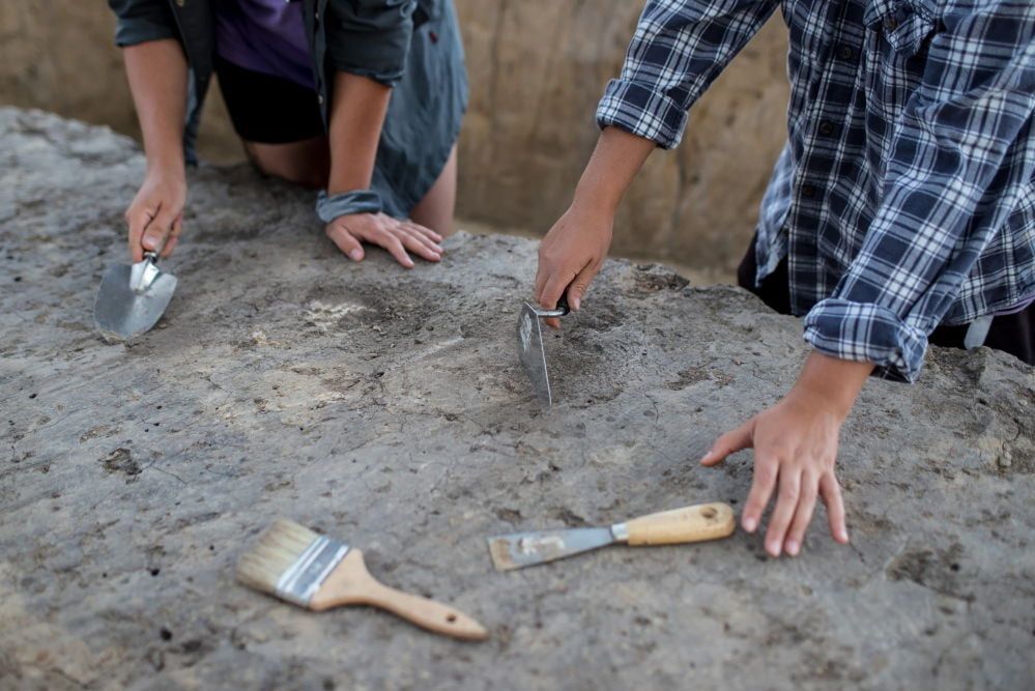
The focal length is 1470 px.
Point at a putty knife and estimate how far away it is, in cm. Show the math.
Pixel: (603, 537)
Endpoints: (489, 553), (731, 518)
Apparent size = √((731 − 489)² + (553 − 518)²) = 245 px
Actual size ≈ 20.9 cm
Depth = focal length × actual size ÷ apparent size = 1470 × 20.9 ÷ 245 = 125.4 cm
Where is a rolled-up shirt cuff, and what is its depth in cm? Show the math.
Pixel: (867, 337)
Endpoints: (806, 315), (922, 357)
Apparent size = √((922 − 806)² + (357 − 315)²) = 123 px
Actual size ≈ 10.1 cm
Depth = focal length × actual size ÷ apparent size = 1470 × 10.1 ÷ 123 = 120.7 cm
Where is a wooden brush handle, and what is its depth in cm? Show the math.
Pixel: (390, 600)
Endpoints: (327, 579), (487, 633)
Apparent size = √((487 − 327)² + (633 − 579)²) = 169 px
Actual size ≈ 13.7 cm
Depth = focal length × actual size ÷ apparent size = 1470 × 13.7 ÷ 169 = 119.2 cm
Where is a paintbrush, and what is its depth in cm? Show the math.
Pixel: (337, 581)
Endpoints: (252, 550), (488, 633)
Apparent size = √((488 − 252)² + (633 − 550)²) = 250 px
Actual size ≈ 20.6 cm
Depth = focal length × actual size ÷ apparent size = 1470 × 20.6 ÷ 250 = 121.1 cm
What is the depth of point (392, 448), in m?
1.39
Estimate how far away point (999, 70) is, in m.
1.18
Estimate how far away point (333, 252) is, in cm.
177.9
